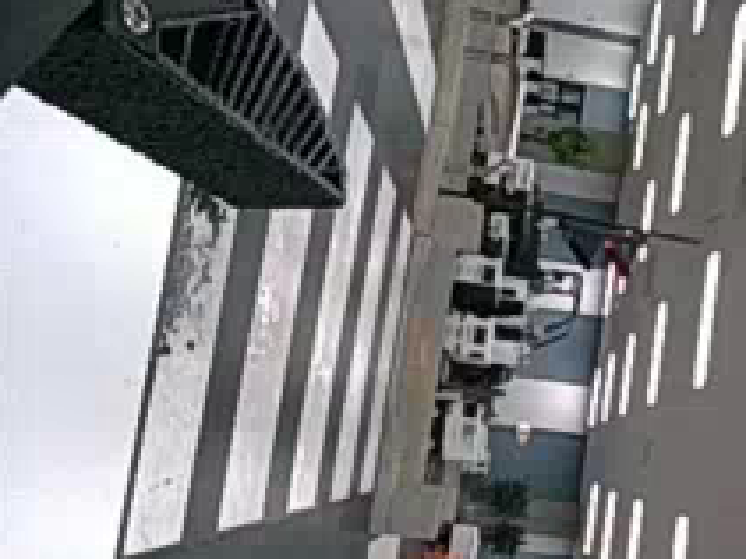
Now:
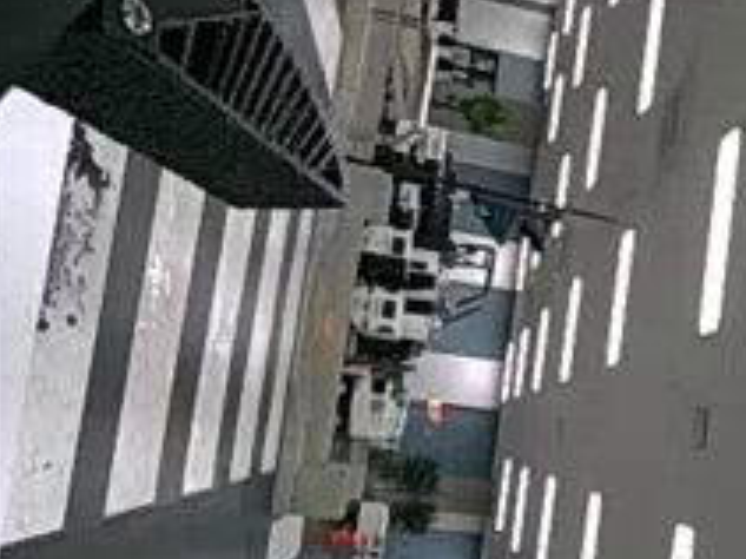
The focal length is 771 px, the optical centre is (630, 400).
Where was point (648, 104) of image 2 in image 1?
[733, 127]
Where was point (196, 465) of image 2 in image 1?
[300, 484]
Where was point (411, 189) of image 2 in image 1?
[501, 218]
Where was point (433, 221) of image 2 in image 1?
[521, 249]
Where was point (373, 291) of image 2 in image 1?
[464, 319]
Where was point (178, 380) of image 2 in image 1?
[284, 403]
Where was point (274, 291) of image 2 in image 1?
[372, 319]
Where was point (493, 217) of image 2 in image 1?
[580, 244]
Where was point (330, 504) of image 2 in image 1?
[424, 525]
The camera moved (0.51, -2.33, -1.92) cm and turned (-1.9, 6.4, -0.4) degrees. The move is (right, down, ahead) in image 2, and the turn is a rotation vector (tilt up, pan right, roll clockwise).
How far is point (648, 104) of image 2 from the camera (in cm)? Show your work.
Same point in image 1: (733, 127)
Lens distortion: small
With the camera's turn undone = (733, 127) rotated by (1.9, -6.4, 0.4) degrees = (649, 101)
Parallax in y = 101 - 104 = -3 px, too small to triangulate
Depth ≈ 704.3 cm
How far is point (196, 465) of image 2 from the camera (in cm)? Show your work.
Same point in image 1: (300, 484)
Lens distortion: small
With the camera's turn undone = (300, 484) rotated by (1.9, -6.4, 0.4) degrees = (193, 459)
Parallax in y = 459 - 465 = -6 px, too small to triangulate
Depth ≈ 392.8 cm
